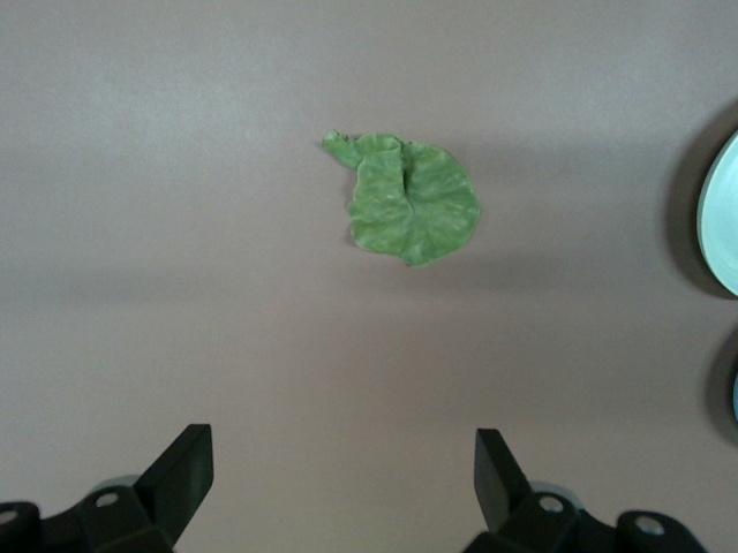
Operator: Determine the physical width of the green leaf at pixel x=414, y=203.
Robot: About 10.6 centimeters.
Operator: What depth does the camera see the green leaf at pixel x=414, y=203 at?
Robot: About 38.5 centimeters.
